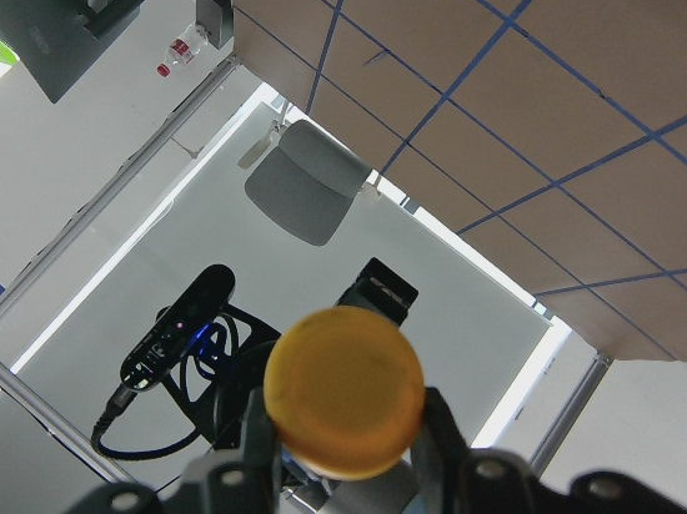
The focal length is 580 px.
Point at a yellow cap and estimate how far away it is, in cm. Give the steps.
Pixel: (342, 379)
Endpoints: (309, 315), (383, 471)
Apparent size = √((383 − 309)² + (471 − 315)²) = 173 px
True size ≈ 4.2 cm
Depth = focal length × true size ÷ apparent size = 580 × 4.2 ÷ 173 = 14.1 cm
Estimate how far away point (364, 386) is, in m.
0.146
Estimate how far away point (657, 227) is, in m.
0.901
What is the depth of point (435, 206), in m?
1.395
